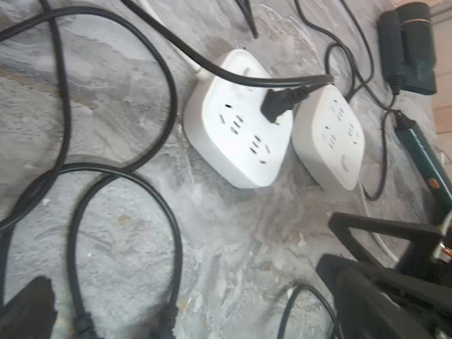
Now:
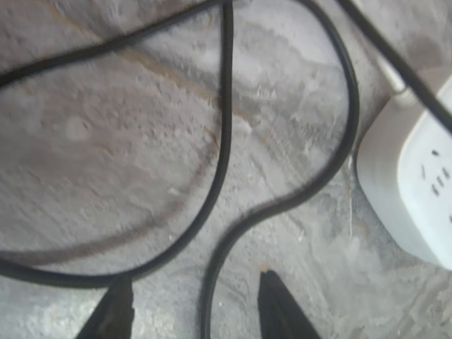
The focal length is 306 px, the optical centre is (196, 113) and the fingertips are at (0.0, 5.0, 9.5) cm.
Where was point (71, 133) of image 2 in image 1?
out of view
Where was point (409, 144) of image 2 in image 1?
[207, 102]
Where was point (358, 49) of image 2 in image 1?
[168, 49]
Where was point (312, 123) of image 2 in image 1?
[142, 102]
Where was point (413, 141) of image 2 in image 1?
[210, 99]
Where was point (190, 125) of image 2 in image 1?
[36, 113]
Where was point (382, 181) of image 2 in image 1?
[197, 132]
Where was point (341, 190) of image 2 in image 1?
[177, 150]
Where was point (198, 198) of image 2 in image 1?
[50, 167]
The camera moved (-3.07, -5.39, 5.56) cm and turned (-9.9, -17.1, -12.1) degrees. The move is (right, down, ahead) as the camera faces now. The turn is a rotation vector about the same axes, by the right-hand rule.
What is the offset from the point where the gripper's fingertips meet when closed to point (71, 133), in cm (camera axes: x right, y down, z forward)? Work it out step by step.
In image 1: out of view, so can't triangulate
Depth by eye ≈ 12.9 cm
Right of the camera = (x − centre x) × depth / focal length = (71 − 196) × 12.9 / 306 = -5.3 cm
Down from the camera = (y − centre y) × depth / focal length = (133 − 113) × 12.9 / 306 = 0.8 cm
Offset = (right, down, depth) − fingertips = (-5.3, 0.8, 12.9) − (0.0, 5.0, 9.5) = (-5.3, -4.2, 3.4) cm
Between the fingers? no
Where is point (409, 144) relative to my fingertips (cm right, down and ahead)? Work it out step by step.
In image 1: (207, 102)
Lens distortion: small
Without the rotation = (207, 102) rotated by (9.9, 17.1, 12.1) degrees = (311, 59)
Parallax in x = 311 − 409 = -98 px
Pixels from centre = 311 − 196 = 115 px
Depth = (focal length × move right − pixels from centre × move ahead) / parallax = (306 × (-3.07) − 115 × 5.56) / (-98) = (-939.42 − 639.4) / (-98) = -1578.82 / (-98) = 16.1 cm
Right of the camera = (x − centre x) × depth / focal length = (409 − 196) × 16.1 / 306 = 11.2 cm
Down from the camera = (y − centre y) × depth / focal length = (144 − 113) × 16.1 / 306 = 1.6 cm
Offset = (right, down, depth) − fingertips = (11.2, 1.6, 16.1) − (0.0, 5.0, 9.5) = (11.2, -3.4, 6.6) cm
Between the fingers? no
